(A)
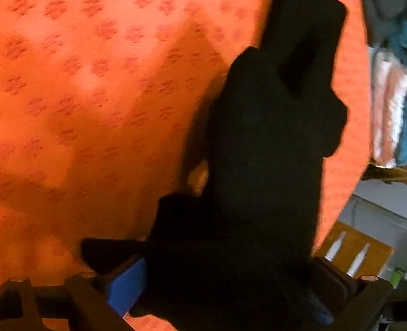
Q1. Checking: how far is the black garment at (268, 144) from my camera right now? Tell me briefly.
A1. I'd estimate 0.180 m.

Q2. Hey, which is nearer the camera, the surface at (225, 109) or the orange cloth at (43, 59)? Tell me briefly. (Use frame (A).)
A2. Looks like the orange cloth at (43, 59).

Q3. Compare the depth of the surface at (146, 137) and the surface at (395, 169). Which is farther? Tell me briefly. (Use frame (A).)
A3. Probably the surface at (395, 169).

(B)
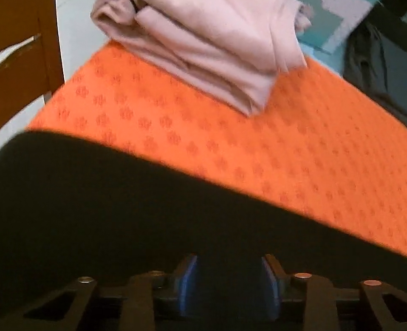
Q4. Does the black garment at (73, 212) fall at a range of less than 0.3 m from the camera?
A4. yes

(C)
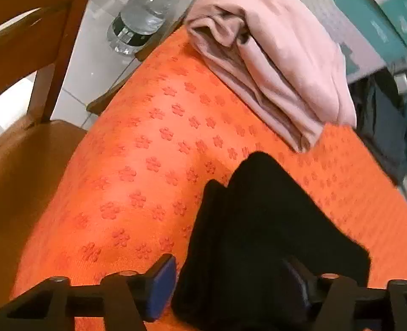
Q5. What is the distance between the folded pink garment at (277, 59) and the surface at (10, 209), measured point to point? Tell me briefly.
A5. About 0.439 m apart.

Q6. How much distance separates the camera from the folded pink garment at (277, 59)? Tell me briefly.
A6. The camera is 0.279 m from the folded pink garment at (277, 59).

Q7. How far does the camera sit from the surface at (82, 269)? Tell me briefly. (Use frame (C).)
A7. Looks like 0.168 m.

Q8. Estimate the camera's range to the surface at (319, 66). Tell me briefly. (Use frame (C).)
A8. Roughly 0.323 m from the viewpoint.

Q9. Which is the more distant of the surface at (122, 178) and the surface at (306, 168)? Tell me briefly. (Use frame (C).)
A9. The surface at (306, 168) sits farther back.

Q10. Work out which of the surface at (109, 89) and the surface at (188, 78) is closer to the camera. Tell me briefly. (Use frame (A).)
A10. The surface at (109, 89), I think.

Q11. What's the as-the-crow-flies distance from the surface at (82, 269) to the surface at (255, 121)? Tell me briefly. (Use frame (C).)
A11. Straight line: 0.219 m.

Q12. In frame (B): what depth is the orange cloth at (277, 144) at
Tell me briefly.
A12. 0.299 m or so.

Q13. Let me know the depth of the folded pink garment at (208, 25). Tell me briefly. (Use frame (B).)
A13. The camera is 0.260 m from the folded pink garment at (208, 25).

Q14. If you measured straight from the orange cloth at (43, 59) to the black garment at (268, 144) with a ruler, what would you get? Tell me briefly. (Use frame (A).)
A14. ~0.133 m

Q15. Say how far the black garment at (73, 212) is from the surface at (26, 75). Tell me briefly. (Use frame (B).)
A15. Looks like 0.328 m.

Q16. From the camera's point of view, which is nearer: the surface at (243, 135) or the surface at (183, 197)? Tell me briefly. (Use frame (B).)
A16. the surface at (183, 197)

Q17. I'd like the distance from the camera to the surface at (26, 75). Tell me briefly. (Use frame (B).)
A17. I'd estimate 0.417 m.

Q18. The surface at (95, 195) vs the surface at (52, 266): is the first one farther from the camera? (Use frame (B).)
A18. yes

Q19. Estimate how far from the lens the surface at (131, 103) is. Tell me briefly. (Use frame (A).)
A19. I'd estimate 0.193 m.

